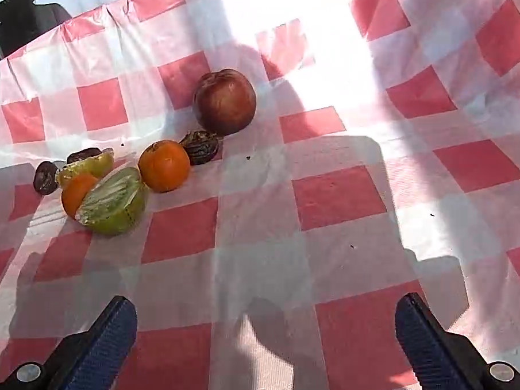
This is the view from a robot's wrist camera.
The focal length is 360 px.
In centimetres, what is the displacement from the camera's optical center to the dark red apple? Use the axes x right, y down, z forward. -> (-3.9, -10.0, 31.7)
